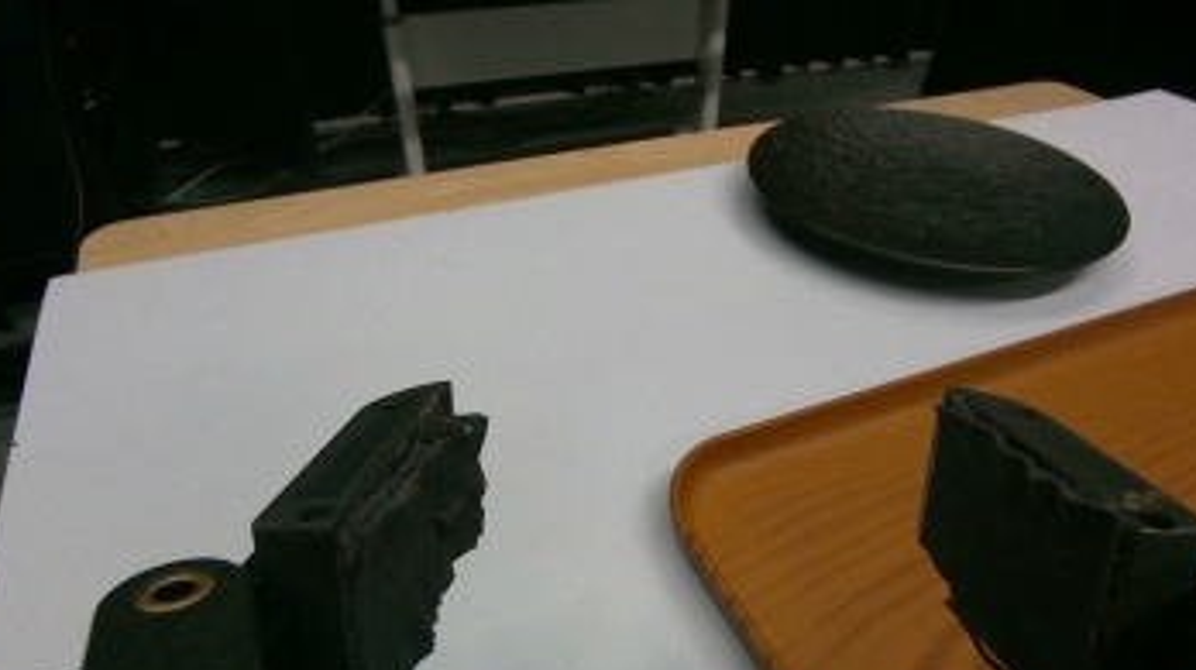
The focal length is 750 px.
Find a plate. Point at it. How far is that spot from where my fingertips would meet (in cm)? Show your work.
Where the fingertips would meet: pixel (692, 426), depth ≈ 11.2 cm
Plate: pixel (936, 190), depth ≈ 44.6 cm
Forward = object depth − fingertip depth = 44.6 − 11.2 = 33.4 cm
Right of the fingertips ≈ 17.7 cm
Down from the fingertips ≈ -13.5 cm
Distance = √(forward² + right² + down²) = √(33.4² + 17.7² + (-13.5)²) = 40.1 cm
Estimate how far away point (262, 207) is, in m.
0.46
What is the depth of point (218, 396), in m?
0.30
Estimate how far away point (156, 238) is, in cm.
43.1
